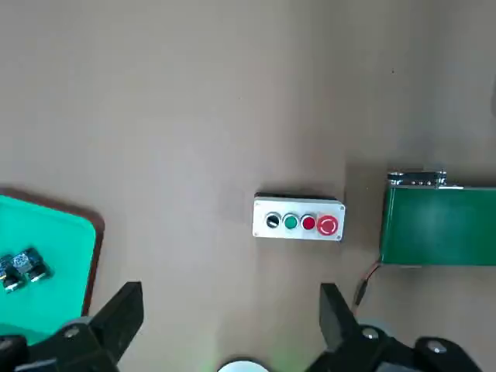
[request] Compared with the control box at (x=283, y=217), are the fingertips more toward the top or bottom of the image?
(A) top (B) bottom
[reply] B
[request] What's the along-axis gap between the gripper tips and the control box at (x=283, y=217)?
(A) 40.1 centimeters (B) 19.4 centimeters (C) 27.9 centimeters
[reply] A
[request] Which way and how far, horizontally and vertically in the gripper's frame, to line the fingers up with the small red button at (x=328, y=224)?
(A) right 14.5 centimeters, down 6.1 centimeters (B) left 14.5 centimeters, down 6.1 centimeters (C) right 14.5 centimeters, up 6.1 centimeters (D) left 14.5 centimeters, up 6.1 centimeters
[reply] A
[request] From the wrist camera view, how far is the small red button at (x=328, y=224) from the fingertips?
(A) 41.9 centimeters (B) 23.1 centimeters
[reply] A
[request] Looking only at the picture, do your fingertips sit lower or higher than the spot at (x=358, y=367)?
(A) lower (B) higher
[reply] B
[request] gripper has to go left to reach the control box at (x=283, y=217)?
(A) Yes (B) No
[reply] B
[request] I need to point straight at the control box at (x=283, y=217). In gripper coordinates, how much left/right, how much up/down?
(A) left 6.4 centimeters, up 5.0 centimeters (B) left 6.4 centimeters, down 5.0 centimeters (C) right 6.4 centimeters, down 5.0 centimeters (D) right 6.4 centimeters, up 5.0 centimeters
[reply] C
